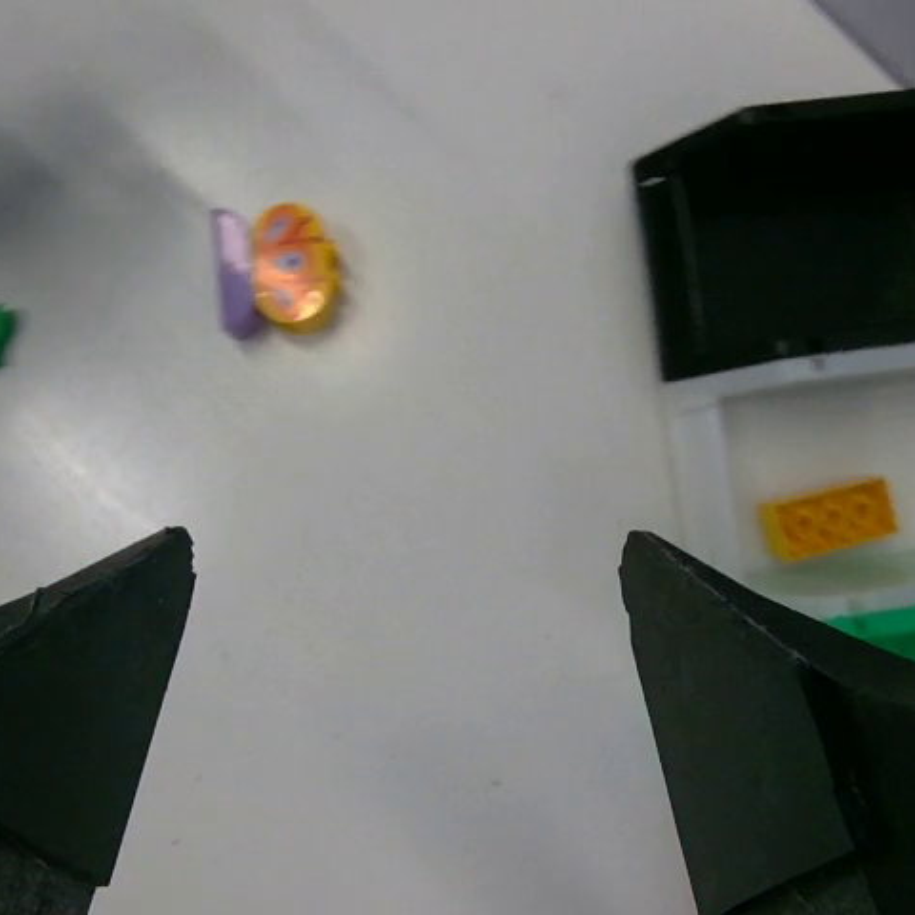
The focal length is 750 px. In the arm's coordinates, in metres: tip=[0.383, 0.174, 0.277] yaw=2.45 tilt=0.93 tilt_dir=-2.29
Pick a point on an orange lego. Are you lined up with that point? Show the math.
Orange lego: pixel (830, 515)
Going straight down, the gripper lands at: (408, 514)
Offset right in the image ≈ 0.227 m
Offset up in the image ≈ 0.001 m
Image right, in the arm's axes = (cos(yaw), sin(yaw)) = (cos(2.45), sin(2.45)) = (-0.770, 0.638)
Image up, in the arm's axes = (-sin(yaw), cos(yaw)) = (-0.638, -0.770)
Move = offset right × image right + offset up × image up = 0.227 × (-0.770, 0.638) + 0.001 × (-0.638, -0.770) = (-0.175, 0.144) m
New position = tip + move = (0.383, 0.174) + (-0.175, 0.144) = (0.208, 0.318) m
Length of the move = √((-0.175)² + 0.144²) = 0.227 m
Lined up (within 0.02 m)? 0.227 ≥ 0.02, so no
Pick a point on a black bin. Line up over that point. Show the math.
Black bin: pixel (835, 210)
Going straight down, the gripper lands at: (408, 514)
Offset right in the image ≈ 0.243 m
Offset up in the image ≈ 0.174 m
Image right, in the arm's axes = (cos(yaw), sin(yaw)) = (cos(2.45), sin(2.45)) = (-0.770, 0.638)
Image up, in the arm's axes = (-sin(yaw), cos(yaw)) = (-0.638, -0.770)
Move = offset right × image right + offset up × image up = 0.243 × (-0.770, 0.638) + 0.174 × (-0.638, -0.770) = (-0.298, 0.021) m
New position = tip + move = (0.383, 0.174) + (-0.298, 0.021) = (0.085, 0.195) m
Length of the move = √((-0.298)² + 0.021²) = 0.299 m
Lined up already (within 0.02 m)? 0.299 ≥ 0.02, so no
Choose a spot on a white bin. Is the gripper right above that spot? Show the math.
White bin: pixel (723, 475)
Going straight down, the gripper lands at: (408, 514)
Offset right in the image ≈ 0.158 m
Offset up in the image ≈ 0.021 m
Image right, in the arm's axes = (cos(yaw), sin(yaw)) = (cos(2.45), sin(2.45)) = (-0.770, 0.638)
Image up, in the arm's axes = (-sin(yaw), cos(yaw)) = (-0.638, -0.770)
Move = offset right × image right + offset up × image up = 0.158 × (-0.770, 0.638) + 0.021 × (-0.638, -0.770) = (-0.135, 0.085) m
New position = tip + move = (0.383, 0.174) + (-0.135, 0.085) = (0.248, 0.259) m
Length of the move = √((-0.135)² + 0.085²) = 0.160 m
Lined up (within 0.02 m)? 0.160 ≥ 0.02, so no
